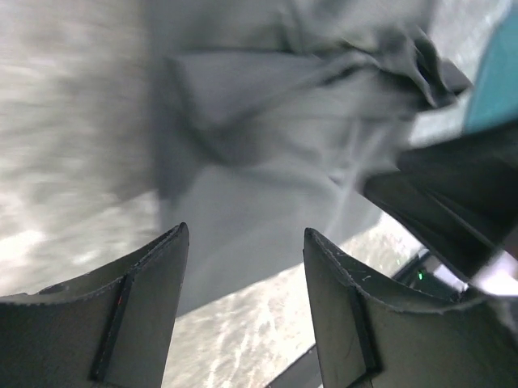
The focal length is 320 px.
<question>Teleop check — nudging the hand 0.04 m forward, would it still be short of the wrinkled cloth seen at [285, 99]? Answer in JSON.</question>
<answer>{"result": true}</answer>
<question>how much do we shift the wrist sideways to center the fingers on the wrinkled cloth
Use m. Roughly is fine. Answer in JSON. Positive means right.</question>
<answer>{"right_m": 0.02}</answer>
